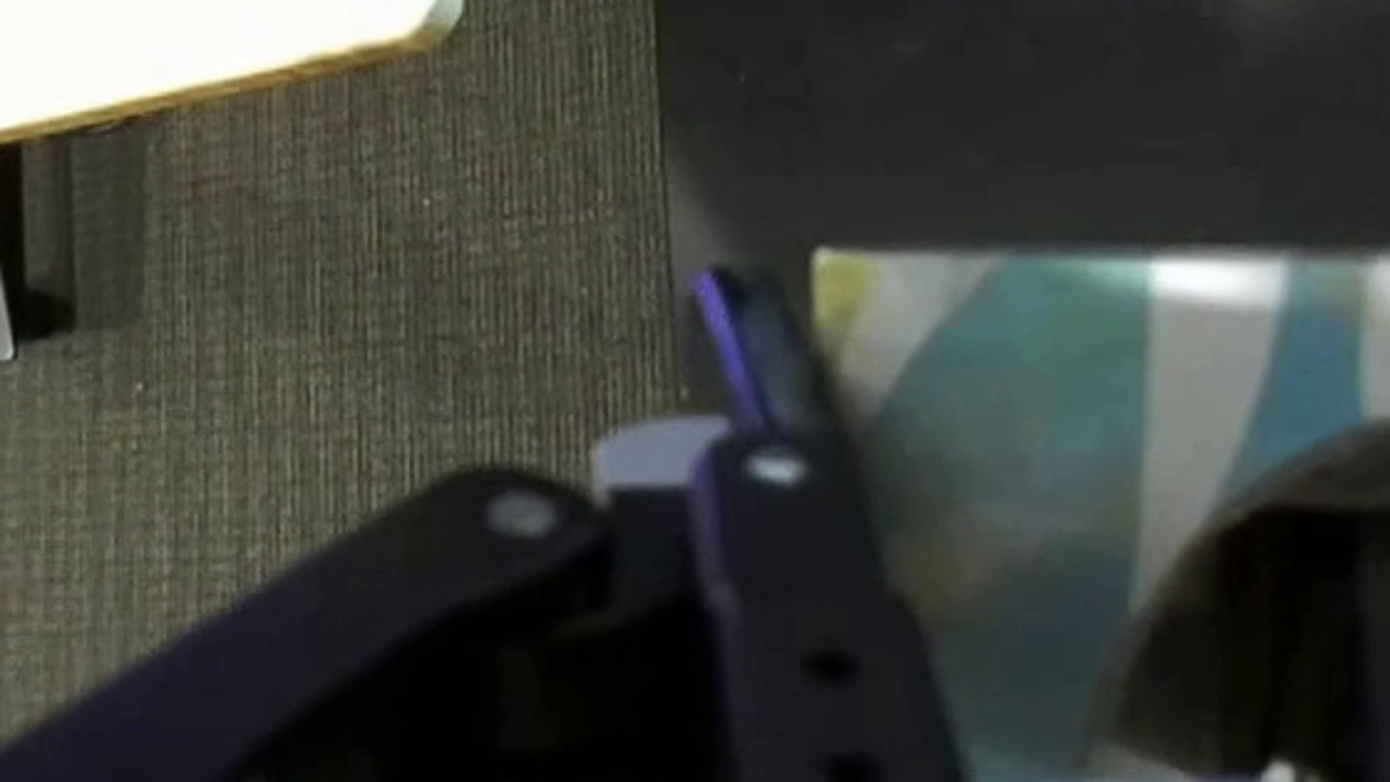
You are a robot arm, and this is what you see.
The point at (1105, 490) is 13.4 inches above the table.
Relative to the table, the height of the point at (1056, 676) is 13.3 inches.
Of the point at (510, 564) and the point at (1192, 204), the point at (510, 564) is higher.
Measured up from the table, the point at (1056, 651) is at 13.4 inches.
